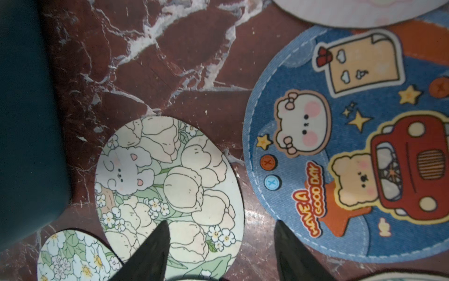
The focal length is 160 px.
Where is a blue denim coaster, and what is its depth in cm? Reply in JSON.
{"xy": [352, 145], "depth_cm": 12.4}
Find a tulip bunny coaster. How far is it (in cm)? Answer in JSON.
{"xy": [170, 185], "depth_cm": 16.6}
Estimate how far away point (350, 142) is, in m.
0.124
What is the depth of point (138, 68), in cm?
16.2
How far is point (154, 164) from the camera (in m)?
0.168
